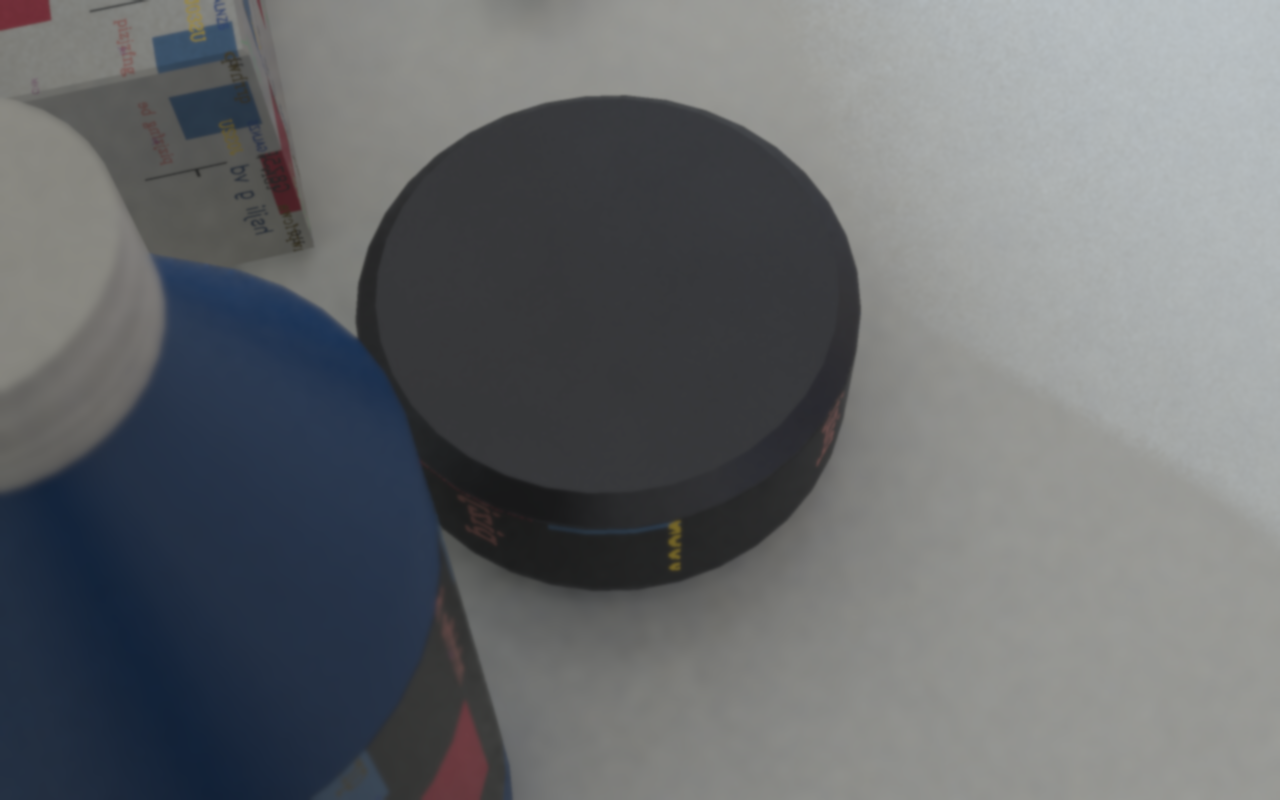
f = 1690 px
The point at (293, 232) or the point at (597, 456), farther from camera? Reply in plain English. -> The more distant is the point at (293, 232).
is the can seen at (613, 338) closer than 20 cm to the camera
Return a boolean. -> false
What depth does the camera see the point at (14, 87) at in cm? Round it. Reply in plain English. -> 27 cm, roughly.
